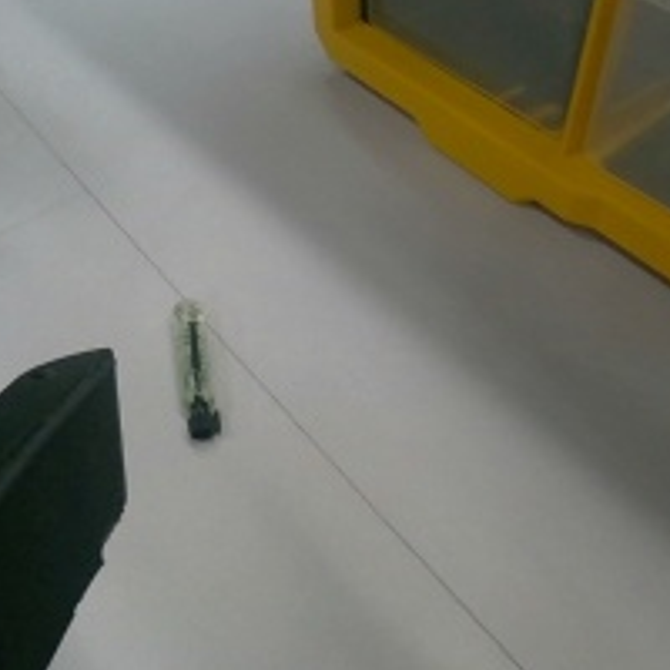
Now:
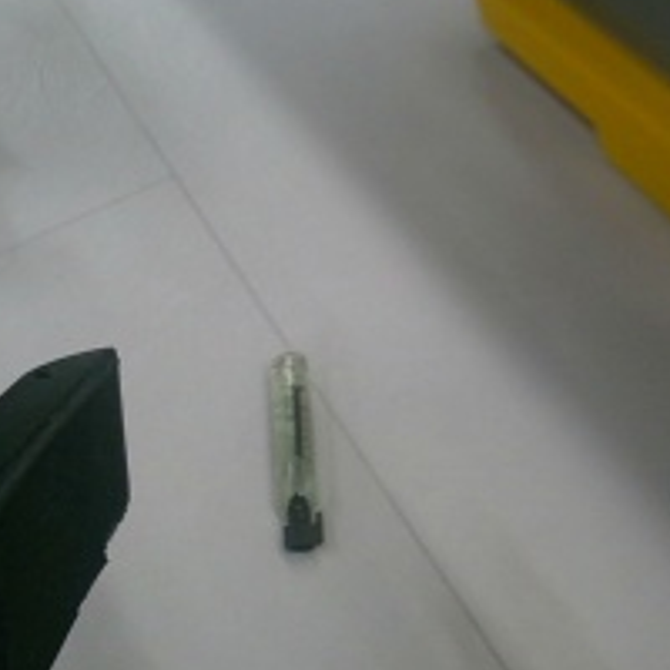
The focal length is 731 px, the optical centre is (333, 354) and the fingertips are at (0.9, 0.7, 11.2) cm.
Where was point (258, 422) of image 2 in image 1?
[165, 355]
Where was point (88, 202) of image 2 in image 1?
[19, 216]
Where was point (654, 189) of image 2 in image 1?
[466, 161]
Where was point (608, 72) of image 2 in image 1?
[421, 78]
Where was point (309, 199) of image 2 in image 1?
[197, 195]
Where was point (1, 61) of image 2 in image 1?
out of view
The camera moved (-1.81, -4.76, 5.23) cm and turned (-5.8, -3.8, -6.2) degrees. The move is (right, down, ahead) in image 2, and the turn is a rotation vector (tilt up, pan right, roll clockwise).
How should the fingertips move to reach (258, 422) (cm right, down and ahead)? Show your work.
In image 1: (165, 355)
Lens distortion: small
Without the rotation = (165, 355) rotated by (5.8, 3.8, 6.2) degrees = (219, 266)
Parallax in y = 266 − 422 = -156 px
Pixels from centre = 266 − 354 = -88 px
Depth = (focal length × move down − pixels from centre × move ahead) / parallax = (731 × (-4.76) − (-88) × 5.23) / (-156) = (-3479.56 − (-460.24)) / (-156) = -3019.32 / (-156) = 19.4 cm
Right of the camera = (x − centre x) × depth / focal length = (258 − 333) × 19.4 / 731 = -2.0 cm
Down from the camera = (y − centre y) × depth / focal length = (422 − 354) × 19.4 / 731 = 1.8 cm
From the fingertips = (right, down, depth) − fingertips = (-2.0, 1.8, 19.4) − (0.9, 0.7, 11.2) = (-2.9, 1.1, 8.2) cm
Is that point where the fingertips would close? no
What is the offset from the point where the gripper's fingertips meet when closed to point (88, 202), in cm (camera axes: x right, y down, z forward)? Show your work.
In image 1: (19, 216)
Lens distortion: small
Without the rotation = (19, 216) rotated by (5.8, 3.8, 6.2) degrees = (88, 111)
Parallax in y = 111 − 202 = -91 px
Pixels from centre = 111 − 354 = -243 px
Depth = (focal length × move down − pixels from centre × move ahead) / parallax = (731 × (-4.76) − (-243) × 5.23) / (-91) = (-3479.56 − (-1270.89)) / (-91) = -2208.67 / (-91) = 24.3 cm
Right of the camera = (x − centre x) × depth / focal length = (88 − 333) × 24.3 / 731 = -8.1 cm
Down from the camera = (y − centre y) × depth / focal length = (202 − 354) × 24.3 / 731 = -5.1 cm
From the fingertips = (right, down, depth) − fingertips = (-8.1, -5.1, 24.3) − (0.9, 0.7, 11.2) = (-9.0, -5.8, 13.1) cm
Is that point where the fingertips would close? no
